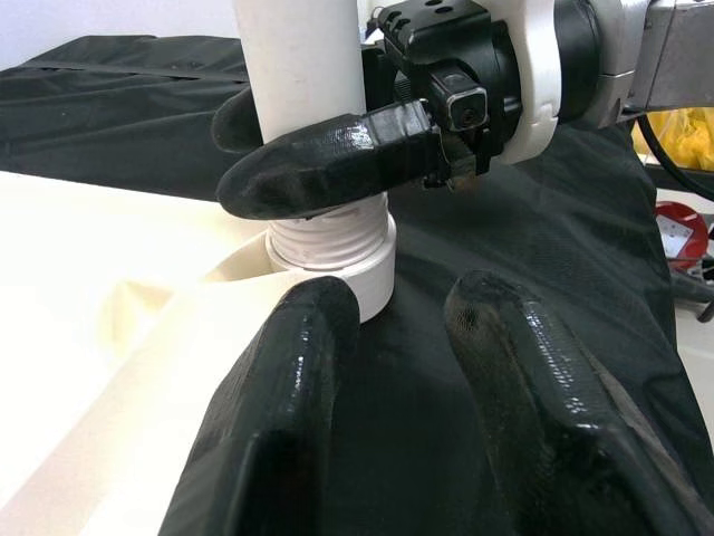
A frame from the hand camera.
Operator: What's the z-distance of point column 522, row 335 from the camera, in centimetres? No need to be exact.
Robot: 7 cm
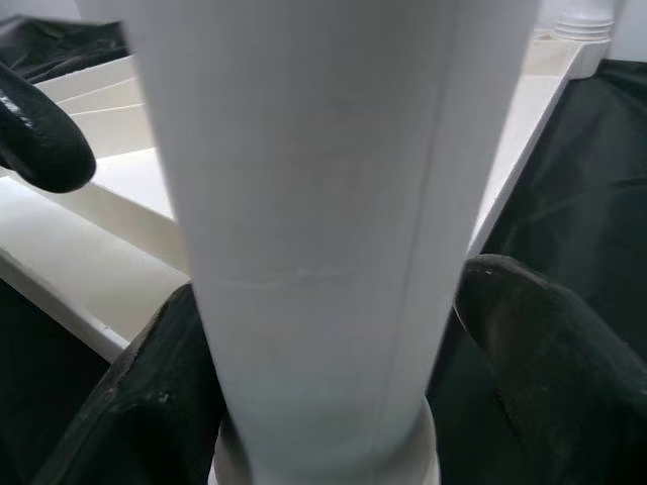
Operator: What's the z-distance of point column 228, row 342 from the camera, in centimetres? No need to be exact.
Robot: 6 cm
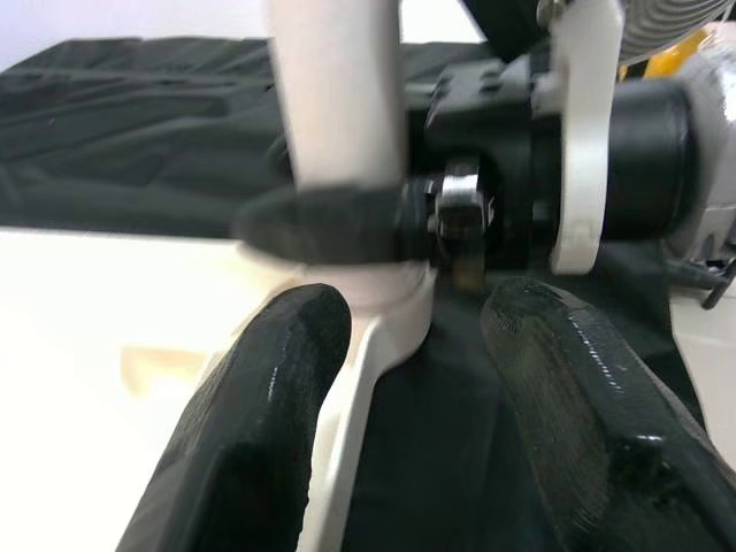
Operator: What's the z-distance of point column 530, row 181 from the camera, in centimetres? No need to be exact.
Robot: 12 cm
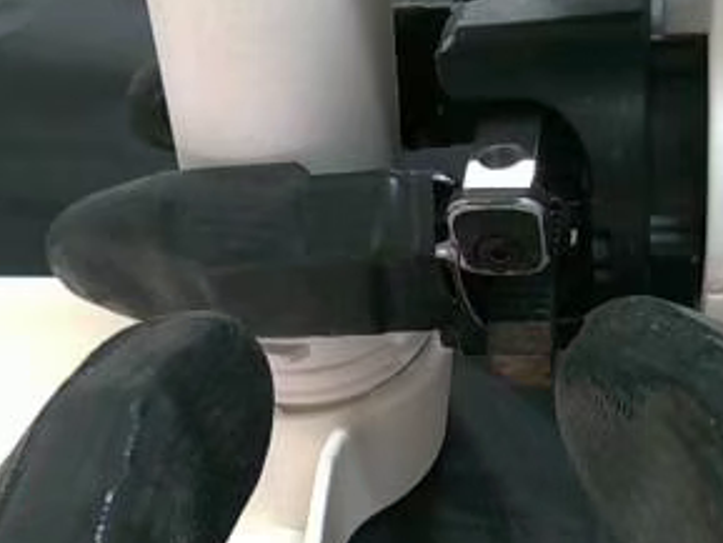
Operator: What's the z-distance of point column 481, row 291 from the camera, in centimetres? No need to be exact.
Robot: 14 cm
